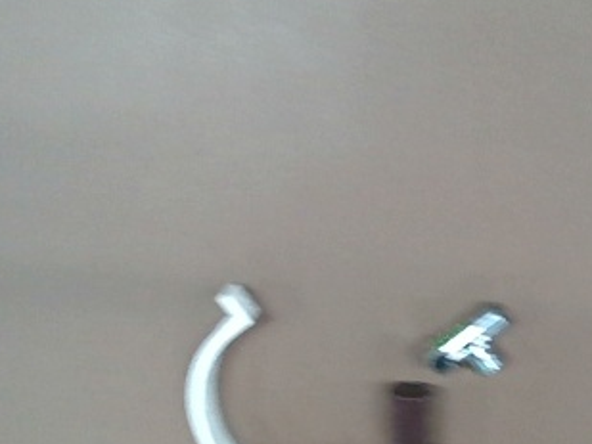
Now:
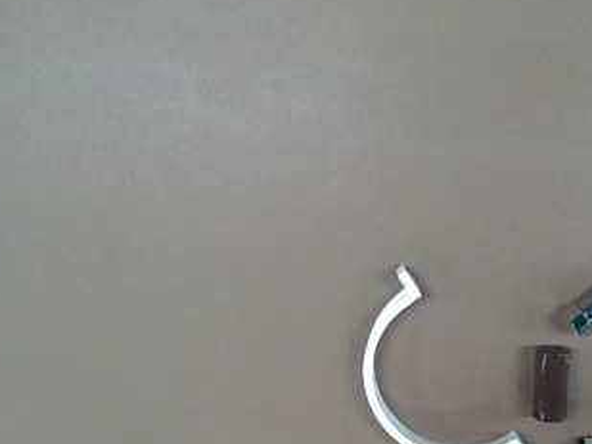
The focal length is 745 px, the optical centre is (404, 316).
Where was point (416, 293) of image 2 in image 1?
[246, 319]
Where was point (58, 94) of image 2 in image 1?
out of view
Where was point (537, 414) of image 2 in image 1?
out of view
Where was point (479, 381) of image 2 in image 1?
[332, 419]
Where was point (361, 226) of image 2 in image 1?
[186, 236]
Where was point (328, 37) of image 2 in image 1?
[132, 7]
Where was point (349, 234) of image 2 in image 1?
[174, 245]
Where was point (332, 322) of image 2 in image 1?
[162, 344]
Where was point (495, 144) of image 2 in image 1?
[336, 139]
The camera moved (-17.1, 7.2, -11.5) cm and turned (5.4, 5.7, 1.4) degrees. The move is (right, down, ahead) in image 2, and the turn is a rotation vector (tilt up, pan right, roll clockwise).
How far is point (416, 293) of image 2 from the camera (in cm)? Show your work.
Match in image 1: (246, 319)
Lens distortion: small
Corrected for the turn = (246, 319) rotated by (-5.4, -5.7, -1.4) degrees = (167, 395)
Disparity in x = 167 - 416 = -249 px
Pixels from centre = 167 - 404 = -237 px
Depth = (focal length * move right - pixels from centre * move ahead) / disparity = (745 * (-17.1) - (-237) * (-11.5)) / (-249) = (-12739.5 - 2725.5) / (-249) = -15465 / (-249) = 62.1 cm
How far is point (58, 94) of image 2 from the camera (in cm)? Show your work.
Match in image 1: out of view, so can't triangulate
Estimated depth ~ 61.4 cm
